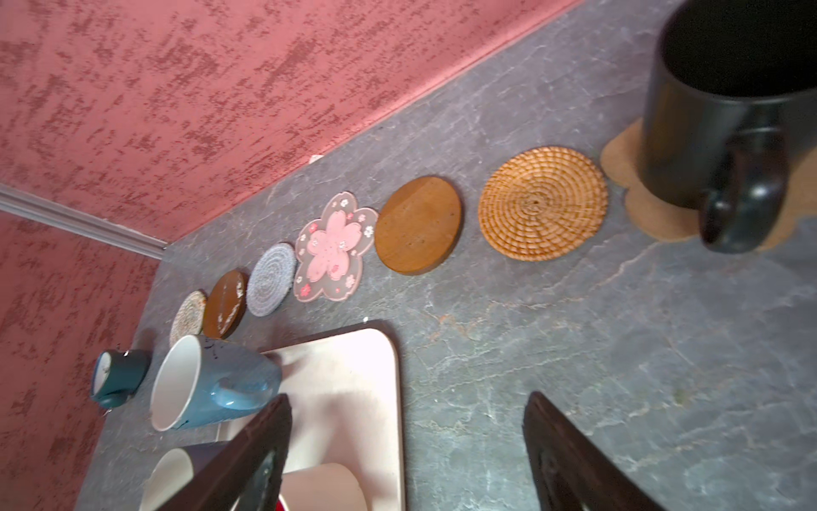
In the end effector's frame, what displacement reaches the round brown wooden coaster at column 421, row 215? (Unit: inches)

Right by 0.7 in; down by 0.9 in; forward by 9.4 in.

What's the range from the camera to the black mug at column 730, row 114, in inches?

~5.3 in.

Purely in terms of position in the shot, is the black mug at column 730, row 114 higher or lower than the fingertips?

Higher.

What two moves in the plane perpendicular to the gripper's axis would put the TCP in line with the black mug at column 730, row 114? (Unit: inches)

Right by 6.0 in; up by 3.2 in.

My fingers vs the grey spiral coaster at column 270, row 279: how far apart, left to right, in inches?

Left by 8.0 in.

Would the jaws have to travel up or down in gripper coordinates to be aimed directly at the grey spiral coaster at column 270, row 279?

Down.

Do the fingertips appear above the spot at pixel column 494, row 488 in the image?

Yes.

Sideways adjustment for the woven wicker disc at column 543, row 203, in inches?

Right by 4.9 in.

